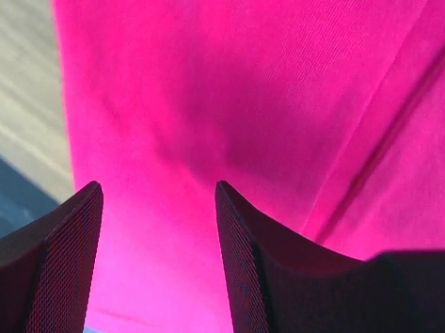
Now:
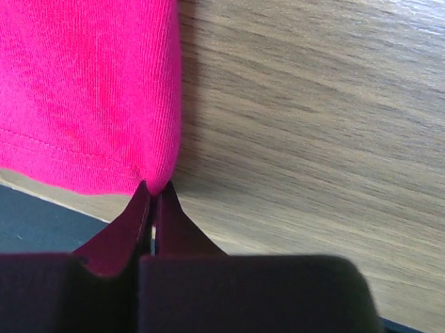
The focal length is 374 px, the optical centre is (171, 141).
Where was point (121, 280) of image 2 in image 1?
on the gripper
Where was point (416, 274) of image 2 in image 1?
out of view
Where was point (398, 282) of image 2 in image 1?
out of view
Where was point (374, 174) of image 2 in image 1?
out of view
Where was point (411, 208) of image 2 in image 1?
out of view
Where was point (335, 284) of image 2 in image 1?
on the gripper
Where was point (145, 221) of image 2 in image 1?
on the gripper
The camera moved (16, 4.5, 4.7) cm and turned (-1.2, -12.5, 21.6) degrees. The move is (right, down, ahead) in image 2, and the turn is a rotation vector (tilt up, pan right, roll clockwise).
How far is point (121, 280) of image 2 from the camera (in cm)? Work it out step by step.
In image 1: it moves with the camera, so can't triangulate
Depth by eye ≈ 4.7 cm
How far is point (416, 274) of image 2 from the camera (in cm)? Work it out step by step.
In image 1: out of view, so can't triangulate
Depth by eye ≈ 14.6 cm
